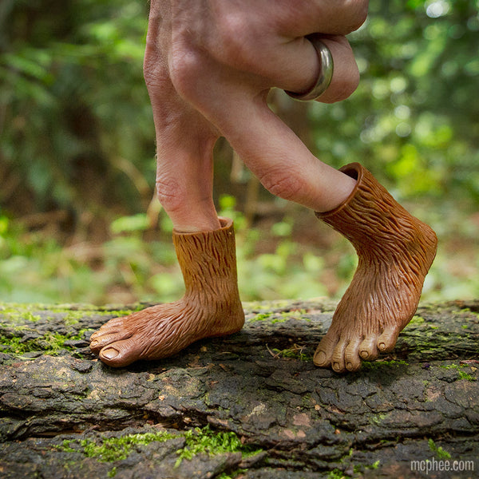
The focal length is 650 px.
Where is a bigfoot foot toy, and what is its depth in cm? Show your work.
Pixel: (374, 273)
Edges: (357, 369), (385, 190)
Size in pixels = √((385 - 357)² + (369 - 190)²) = 181 px
True size ≈ 6.7 cm
Depth = focal length × true size / size in pixels = 650 × 6.7 / 181 = 24.1 cm
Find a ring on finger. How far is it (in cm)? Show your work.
Pixel: (322, 73)
Edges: (309, 100), (325, 45)
Size in pixels = √((325 - 309)² + (100 - 45)²) = 57 px
True size ≈ 1.9 cm
Depth = focal length × true size / size in pixels = 650 × 1.9 / 57 = 21.7 cm
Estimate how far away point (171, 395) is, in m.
0.232
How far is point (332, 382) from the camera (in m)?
0.237
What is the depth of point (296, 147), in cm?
22.6
